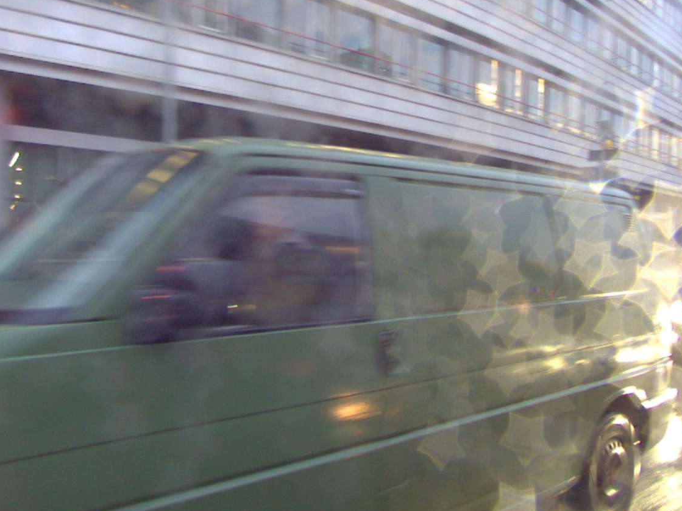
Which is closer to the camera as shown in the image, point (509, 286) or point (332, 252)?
point (332, 252)

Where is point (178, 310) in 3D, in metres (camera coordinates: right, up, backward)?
(-0.90, -0.29, -3.27)

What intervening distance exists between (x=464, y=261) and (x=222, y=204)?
1.17m

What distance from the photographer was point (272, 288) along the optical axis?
2.40 m

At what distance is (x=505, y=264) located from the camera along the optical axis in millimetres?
2739

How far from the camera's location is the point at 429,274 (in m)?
2.38

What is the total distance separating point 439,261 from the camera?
8.07ft

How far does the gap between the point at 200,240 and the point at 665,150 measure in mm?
33625

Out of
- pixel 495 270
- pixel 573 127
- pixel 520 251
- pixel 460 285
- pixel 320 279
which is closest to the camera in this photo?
pixel 320 279

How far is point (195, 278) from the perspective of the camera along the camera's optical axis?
3.32 meters

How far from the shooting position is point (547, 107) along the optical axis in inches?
112

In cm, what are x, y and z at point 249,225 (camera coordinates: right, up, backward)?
(-29, 9, -188)

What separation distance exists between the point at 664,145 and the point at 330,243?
3279cm

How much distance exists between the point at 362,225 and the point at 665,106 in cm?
3269

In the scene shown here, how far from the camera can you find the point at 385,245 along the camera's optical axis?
233 cm

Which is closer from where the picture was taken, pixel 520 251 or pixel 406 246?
pixel 406 246

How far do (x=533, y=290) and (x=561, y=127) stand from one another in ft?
69.4

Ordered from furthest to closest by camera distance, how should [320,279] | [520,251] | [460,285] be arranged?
[520,251] > [460,285] > [320,279]

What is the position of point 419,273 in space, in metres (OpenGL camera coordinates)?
(0.30, -0.06, -2.33)

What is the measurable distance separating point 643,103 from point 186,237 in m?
30.9

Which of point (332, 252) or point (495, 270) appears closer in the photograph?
point (332, 252)

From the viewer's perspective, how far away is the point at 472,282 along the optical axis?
2.58 m

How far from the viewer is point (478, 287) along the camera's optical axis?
258cm
